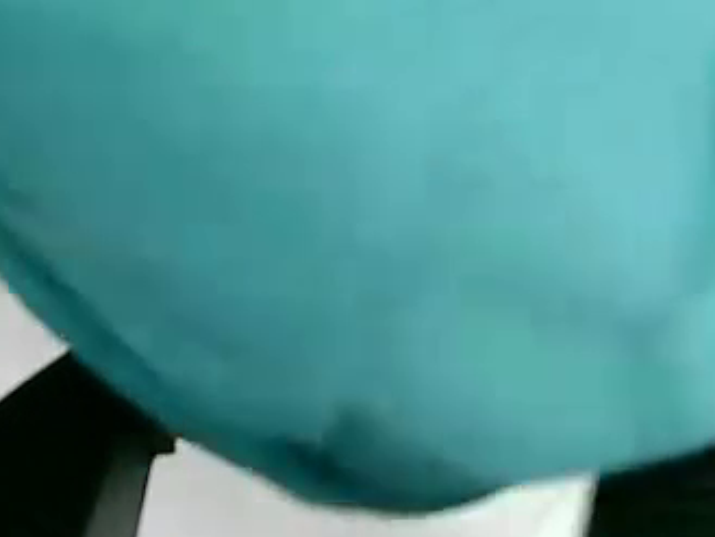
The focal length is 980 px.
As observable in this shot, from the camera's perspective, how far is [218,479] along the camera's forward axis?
0.219 meters

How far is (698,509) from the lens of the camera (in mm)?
99

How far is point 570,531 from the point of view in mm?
234

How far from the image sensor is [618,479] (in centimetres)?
10.4

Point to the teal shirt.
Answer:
(383, 103)

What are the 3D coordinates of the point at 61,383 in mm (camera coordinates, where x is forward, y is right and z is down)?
(111, -34, 13)

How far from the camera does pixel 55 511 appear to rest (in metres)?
0.093

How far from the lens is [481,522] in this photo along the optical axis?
0.231 meters

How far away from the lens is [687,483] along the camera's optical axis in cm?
10.3

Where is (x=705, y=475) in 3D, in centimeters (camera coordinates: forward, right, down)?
(10.4, 3.4, 2.0)

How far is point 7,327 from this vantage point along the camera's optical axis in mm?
197
